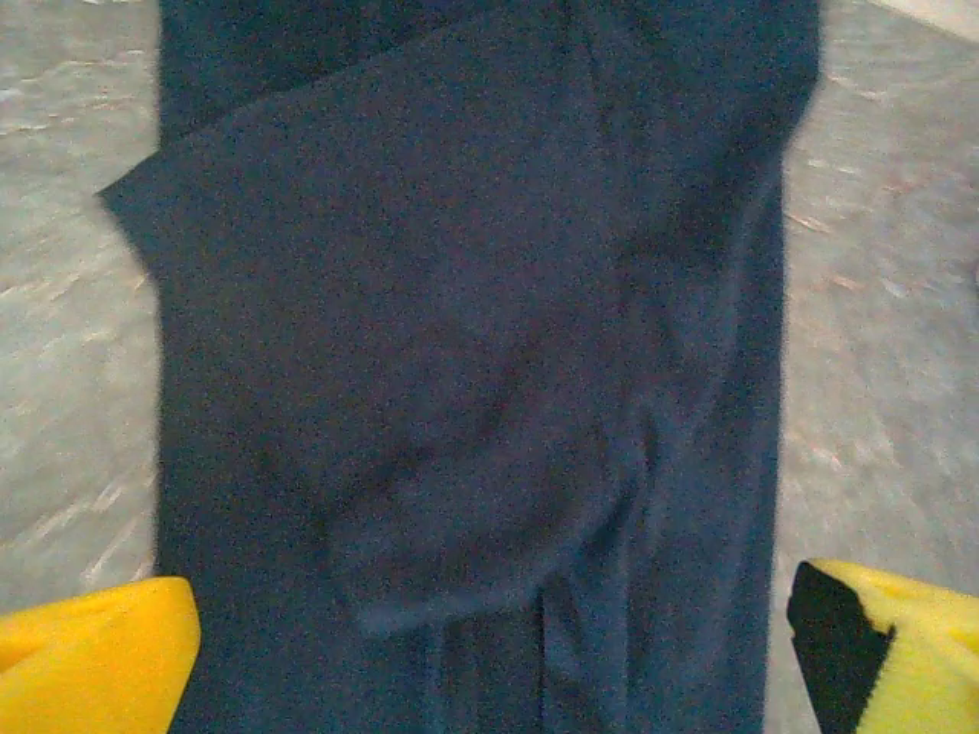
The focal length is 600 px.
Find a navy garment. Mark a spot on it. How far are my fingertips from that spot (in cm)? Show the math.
Where the fingertips would meet: pixel (489, 591), depth ≈ 9.4 cm
Navy garment: pixel (467, 271), depth ≈ 22.6 cm
Ahead = object depth - fingertip depth = 22.6 - 9.4 = 13.2 cm
Right of the fingertips ≈ -0.7 cm
Down from the fingertips ≈ -7.1 cm
Straight-line distance = sqrt(ahead^2 + right^2 + down^2) = sqrt(13.2^2 + (-0.7)^2 + (-7.1)^2) = 15.0 cm
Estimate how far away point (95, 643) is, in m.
0.072
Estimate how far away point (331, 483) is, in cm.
21.4
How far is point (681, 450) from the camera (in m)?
0.261
